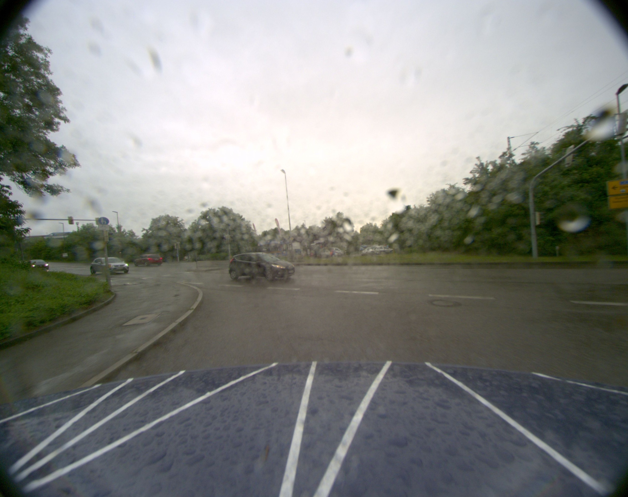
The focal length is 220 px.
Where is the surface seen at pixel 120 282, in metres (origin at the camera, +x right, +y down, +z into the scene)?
(-12.13, 1.96, 13.75)

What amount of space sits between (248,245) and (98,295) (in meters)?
62.1

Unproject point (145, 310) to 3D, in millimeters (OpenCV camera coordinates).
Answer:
(-4924, 1724, 6381)

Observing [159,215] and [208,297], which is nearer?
[208,297]

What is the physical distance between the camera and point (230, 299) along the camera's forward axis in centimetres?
777

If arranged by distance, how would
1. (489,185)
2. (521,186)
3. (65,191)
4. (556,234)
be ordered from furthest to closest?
(489,185), (521,186), (556,234), (65,191)

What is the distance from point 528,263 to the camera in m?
14.4

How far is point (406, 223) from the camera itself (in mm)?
42338

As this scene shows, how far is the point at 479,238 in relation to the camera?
61.8 ft

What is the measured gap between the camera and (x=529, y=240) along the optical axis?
16957mm

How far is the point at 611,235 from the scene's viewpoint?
14288 millimetres

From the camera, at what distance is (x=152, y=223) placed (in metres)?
60.3

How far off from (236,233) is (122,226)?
4284cm

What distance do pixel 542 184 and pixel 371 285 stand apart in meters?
18.7

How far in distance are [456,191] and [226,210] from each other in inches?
1958

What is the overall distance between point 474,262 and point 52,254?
103m

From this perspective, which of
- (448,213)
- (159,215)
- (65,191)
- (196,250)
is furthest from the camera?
(159,215)

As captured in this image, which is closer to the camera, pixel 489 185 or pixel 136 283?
pixel 136 283

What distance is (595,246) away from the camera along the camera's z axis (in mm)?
15388

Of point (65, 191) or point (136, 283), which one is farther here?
point (65, 191)

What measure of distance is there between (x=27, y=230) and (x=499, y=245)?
33.4 meters

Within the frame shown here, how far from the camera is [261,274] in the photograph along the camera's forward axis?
1126 centimetres

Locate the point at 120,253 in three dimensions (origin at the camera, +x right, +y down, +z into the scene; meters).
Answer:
(-38.90, 0.46, 43.94)
